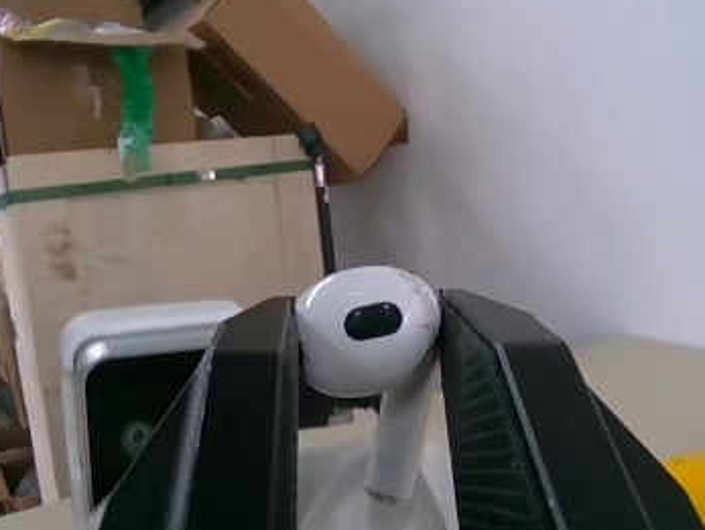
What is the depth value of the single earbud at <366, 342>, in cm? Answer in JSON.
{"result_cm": 9.5}
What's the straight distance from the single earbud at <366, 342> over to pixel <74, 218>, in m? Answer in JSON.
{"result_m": 0.923}
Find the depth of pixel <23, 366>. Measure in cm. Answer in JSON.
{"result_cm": 96.9}
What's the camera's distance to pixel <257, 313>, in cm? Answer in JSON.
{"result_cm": 9.1}
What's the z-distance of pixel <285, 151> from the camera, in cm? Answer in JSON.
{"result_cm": 109.9}
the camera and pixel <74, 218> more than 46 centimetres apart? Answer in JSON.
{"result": true}
